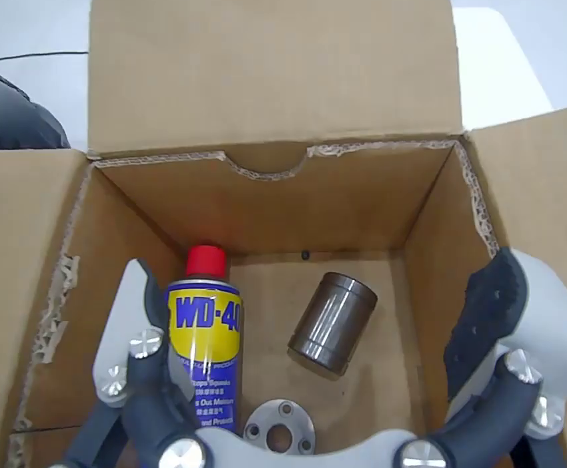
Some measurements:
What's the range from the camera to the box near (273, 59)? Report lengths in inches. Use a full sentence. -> In this image, the depth of the box near (273, 59) is roughly 7.4 in.
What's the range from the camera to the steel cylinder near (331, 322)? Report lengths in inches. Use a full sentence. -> In this image, the depth of the steel cylinder near (331, 322) is roughly 9.5 in.
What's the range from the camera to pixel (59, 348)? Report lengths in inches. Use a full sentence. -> In this image, the depth of pixel (59, 348) is roughly 6.6 in.
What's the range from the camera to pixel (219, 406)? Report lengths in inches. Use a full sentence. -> In this image, the depth of pixel (219, 406) is roughly 8.7 in.
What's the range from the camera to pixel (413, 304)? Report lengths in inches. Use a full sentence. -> In this image, the depth of pixel (413, 304) is roughly 10.8 in.
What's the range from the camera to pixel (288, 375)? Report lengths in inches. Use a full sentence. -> In this image, the depth of pixel (288, 375) is roughly 10.7 in.
